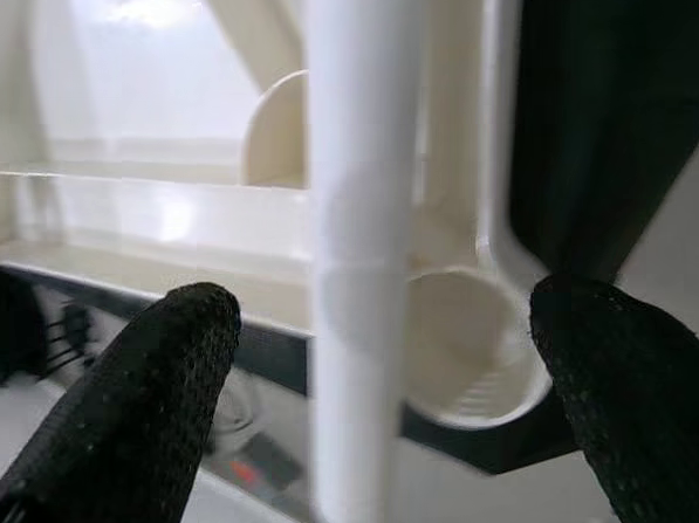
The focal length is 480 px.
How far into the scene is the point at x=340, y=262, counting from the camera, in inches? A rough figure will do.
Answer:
~4 inches
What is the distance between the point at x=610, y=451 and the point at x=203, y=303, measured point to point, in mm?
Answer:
~70 millimeters
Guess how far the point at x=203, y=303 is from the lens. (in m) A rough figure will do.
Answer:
~0.09 meters
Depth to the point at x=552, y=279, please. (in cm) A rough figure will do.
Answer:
~10 centimeters
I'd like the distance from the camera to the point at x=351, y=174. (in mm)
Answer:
~98 millimeters
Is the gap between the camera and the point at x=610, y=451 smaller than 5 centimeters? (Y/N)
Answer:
N
